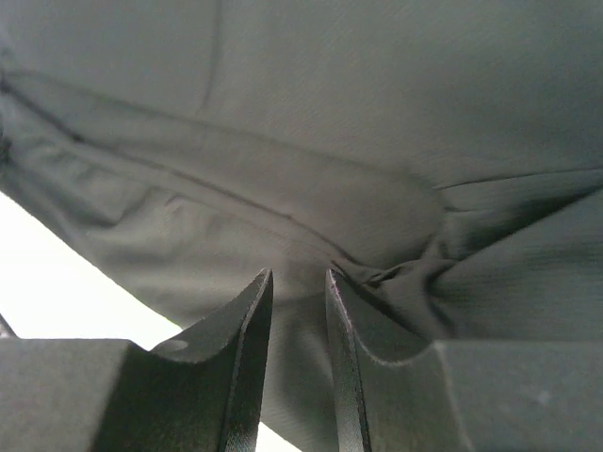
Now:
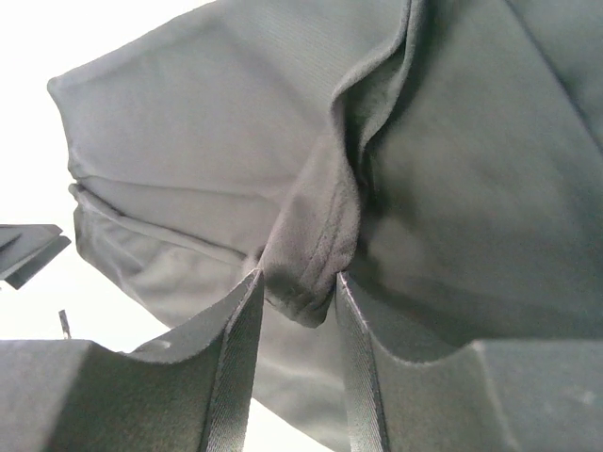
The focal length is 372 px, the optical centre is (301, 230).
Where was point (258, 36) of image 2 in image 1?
out of view
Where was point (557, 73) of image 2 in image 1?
out of view
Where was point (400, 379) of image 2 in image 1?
on the gripper
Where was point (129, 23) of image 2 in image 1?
out of view
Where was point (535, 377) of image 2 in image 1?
on the gripper
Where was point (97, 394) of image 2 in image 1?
on the gripper
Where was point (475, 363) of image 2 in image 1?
on the gripper
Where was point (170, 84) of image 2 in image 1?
out of view
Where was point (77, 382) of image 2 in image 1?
on the gripper
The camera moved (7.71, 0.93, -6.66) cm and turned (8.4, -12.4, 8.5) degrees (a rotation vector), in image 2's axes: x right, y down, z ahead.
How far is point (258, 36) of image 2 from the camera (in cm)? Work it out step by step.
Same point in image 1: out of view, so can't triangulate
Depth by eye: about 17.4 cm
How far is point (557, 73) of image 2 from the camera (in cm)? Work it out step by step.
Same point in image 1: out of view, so can't triangulate
Depth by eye: about 9.8 cm
